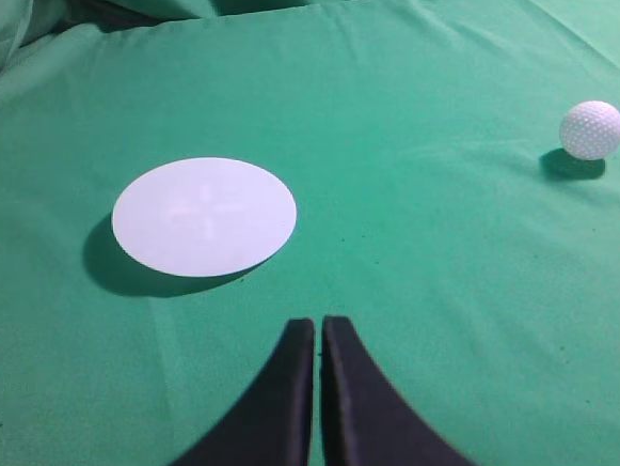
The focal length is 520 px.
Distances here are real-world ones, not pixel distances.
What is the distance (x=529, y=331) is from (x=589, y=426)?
5.1 cm

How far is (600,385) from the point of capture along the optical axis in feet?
0.797

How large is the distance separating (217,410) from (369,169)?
20.5cm

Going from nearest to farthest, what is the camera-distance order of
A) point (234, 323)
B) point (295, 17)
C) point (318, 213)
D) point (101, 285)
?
point (234, 323) < point (101, 285) < point (318, 213) < point (295, 17)

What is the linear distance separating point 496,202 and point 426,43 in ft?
0.871

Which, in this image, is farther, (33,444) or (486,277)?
(486,277)

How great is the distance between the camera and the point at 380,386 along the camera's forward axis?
8.8 centimetres

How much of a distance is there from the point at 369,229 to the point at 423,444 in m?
0.264

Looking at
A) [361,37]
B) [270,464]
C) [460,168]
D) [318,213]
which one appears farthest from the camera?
[361,37]

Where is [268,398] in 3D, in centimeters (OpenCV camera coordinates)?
(-0.7, 2.6, 8.4)

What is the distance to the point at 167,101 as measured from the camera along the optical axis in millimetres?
490

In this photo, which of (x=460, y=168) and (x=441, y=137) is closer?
(x=460, y=168)

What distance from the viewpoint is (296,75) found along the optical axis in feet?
1.672

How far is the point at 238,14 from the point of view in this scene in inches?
26.82

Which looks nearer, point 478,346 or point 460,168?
point 478,346

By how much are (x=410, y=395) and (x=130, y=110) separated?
367 mm

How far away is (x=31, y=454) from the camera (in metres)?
0.240

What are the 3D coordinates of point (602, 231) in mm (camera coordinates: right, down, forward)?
(174, -1, 315)

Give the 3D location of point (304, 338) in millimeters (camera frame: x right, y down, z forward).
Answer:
(-1, 21, 105)

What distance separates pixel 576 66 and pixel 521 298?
0.968 ft

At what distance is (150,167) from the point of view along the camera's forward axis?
40.6cm

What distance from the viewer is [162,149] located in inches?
16.73

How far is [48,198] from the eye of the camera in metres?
0.385
